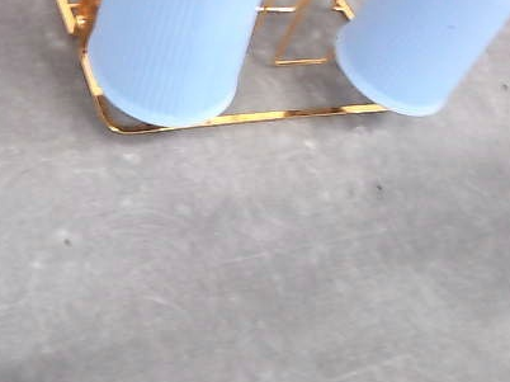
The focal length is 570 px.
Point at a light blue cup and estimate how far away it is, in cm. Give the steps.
Position in the image: (169, 39)
Edge pixels: (98, 13), (245, 54)
Size in the image = √((245 - 98)² + (54 - 13)²) = 153 px
Actual size ≈ 7.5 cm
Distance = focal length · actual size / size in the image = 570 · 7.5 / 153 = 27.9 cm
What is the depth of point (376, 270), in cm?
35.8
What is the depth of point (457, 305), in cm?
36.7
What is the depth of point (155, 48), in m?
0.269
